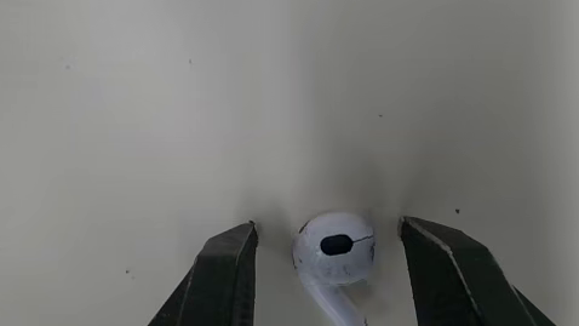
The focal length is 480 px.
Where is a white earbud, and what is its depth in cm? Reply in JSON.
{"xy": [334, 242], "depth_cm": 9.9}
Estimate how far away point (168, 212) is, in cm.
10.2
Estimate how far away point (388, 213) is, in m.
0.10
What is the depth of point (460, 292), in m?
0.07
